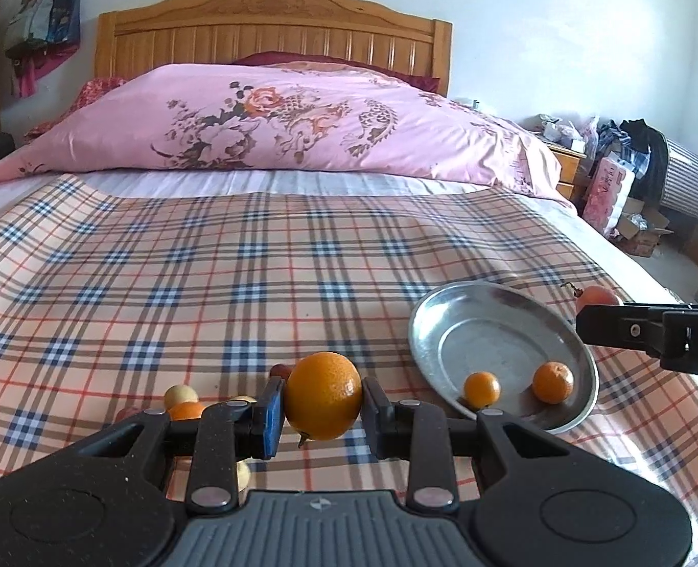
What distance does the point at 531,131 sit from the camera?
2088 mm

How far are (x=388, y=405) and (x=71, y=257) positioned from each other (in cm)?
54.1

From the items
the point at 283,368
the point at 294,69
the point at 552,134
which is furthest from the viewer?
the point at 552,134

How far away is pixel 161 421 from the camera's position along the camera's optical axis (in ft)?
0.27

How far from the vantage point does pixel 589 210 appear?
216.2cm

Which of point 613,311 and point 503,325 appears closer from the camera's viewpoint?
point 613,311

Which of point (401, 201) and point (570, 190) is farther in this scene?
point (570, 190)

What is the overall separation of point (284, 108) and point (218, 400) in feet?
2.44

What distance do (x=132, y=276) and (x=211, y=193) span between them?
0.33 metres

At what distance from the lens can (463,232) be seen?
58.2 cm

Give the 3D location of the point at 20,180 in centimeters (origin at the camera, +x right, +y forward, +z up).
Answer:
(-86.5, 70.0, 28.6)

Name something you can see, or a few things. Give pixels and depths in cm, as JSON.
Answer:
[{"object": "metal plate", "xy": [447, 323], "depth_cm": 40.4}, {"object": "plaid cloth", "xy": [191, 288], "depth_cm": 42.2}]

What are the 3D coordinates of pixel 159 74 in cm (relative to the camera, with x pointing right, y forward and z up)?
(-46.8, 77.0, 53.5)

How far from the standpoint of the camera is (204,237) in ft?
1.71

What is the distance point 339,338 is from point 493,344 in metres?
0.17

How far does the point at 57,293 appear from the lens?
374 millimetres

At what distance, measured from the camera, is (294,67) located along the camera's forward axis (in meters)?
1.46

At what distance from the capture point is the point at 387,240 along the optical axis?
0.55 m
